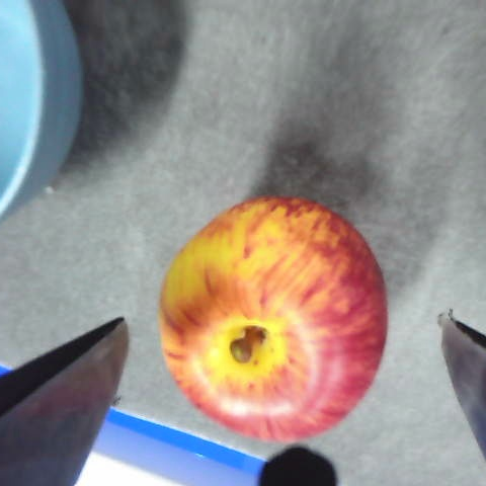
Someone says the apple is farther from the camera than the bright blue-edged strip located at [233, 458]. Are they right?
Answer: no
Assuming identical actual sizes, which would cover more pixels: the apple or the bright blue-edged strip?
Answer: the apple
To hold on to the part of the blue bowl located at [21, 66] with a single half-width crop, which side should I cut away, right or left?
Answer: right
